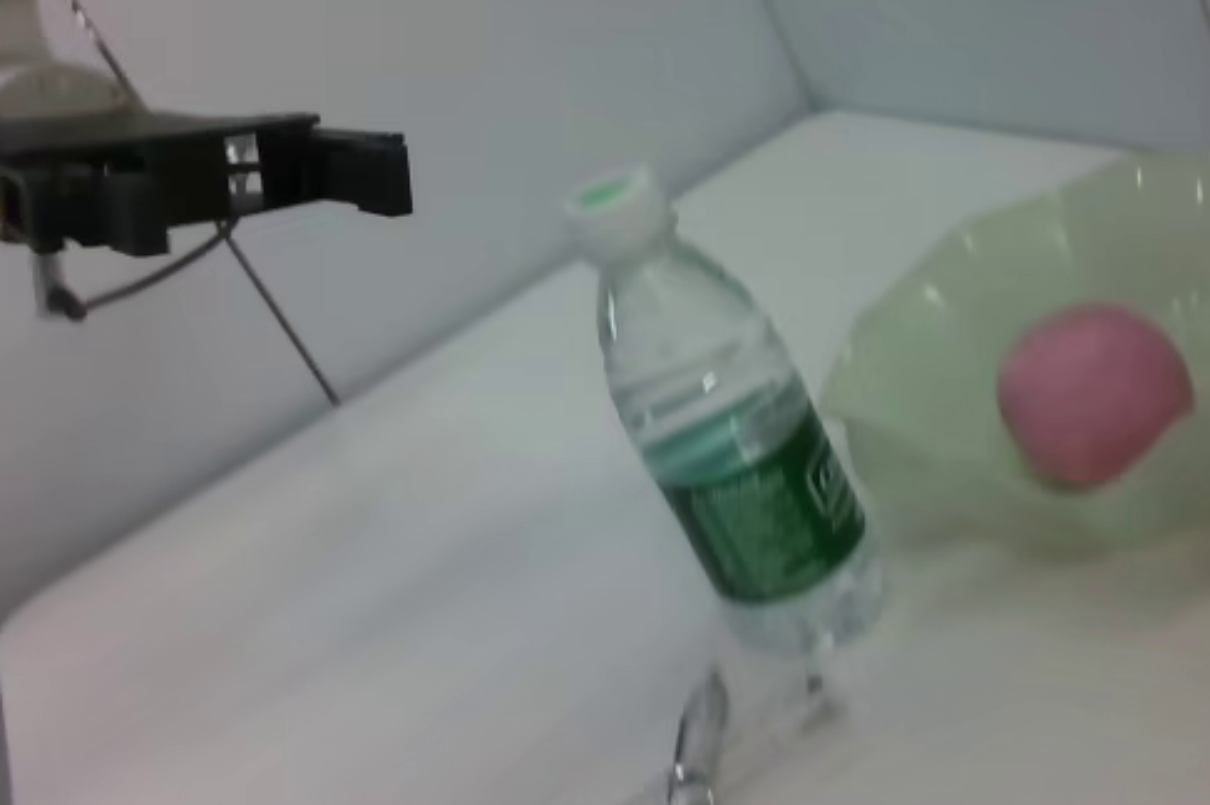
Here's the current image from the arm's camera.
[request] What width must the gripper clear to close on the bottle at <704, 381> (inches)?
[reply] 2
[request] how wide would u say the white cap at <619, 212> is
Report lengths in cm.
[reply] 3
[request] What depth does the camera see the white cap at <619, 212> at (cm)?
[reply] 46
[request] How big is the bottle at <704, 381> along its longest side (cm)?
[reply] 18
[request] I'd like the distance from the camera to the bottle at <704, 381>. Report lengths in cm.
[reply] 48
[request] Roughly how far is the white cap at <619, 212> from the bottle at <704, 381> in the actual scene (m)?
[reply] 0.06
